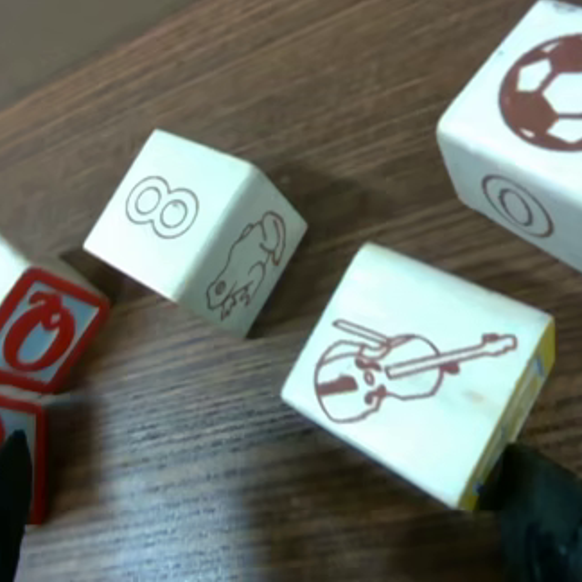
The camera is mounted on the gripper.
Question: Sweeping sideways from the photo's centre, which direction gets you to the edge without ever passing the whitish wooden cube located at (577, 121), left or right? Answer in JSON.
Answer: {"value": "left"}

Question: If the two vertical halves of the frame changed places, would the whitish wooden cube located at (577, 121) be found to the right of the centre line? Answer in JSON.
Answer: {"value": "no"}

